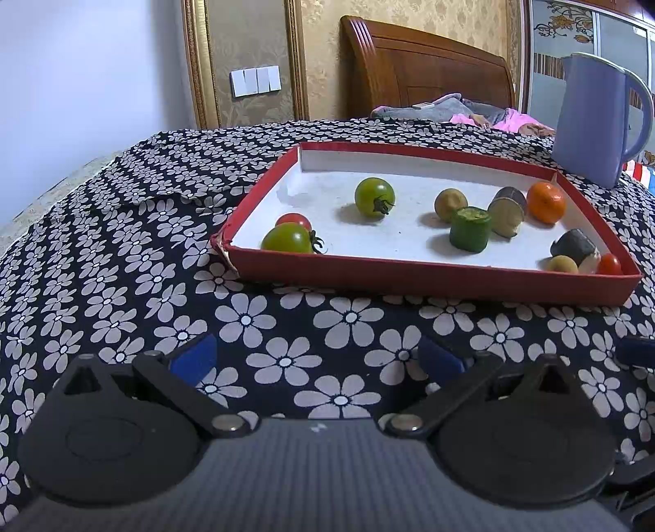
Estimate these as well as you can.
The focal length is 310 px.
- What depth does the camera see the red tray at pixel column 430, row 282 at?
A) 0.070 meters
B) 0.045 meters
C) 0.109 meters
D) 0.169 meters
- D
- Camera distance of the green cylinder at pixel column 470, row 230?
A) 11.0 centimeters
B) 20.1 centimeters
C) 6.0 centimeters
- B
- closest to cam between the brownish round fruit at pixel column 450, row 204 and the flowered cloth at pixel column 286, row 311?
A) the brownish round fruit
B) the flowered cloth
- B
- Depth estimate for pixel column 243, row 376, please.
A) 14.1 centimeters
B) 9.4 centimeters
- A
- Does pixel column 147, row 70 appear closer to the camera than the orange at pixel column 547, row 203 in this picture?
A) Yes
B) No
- B
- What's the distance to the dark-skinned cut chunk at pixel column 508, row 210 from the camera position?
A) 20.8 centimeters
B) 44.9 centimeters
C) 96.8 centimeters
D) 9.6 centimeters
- A
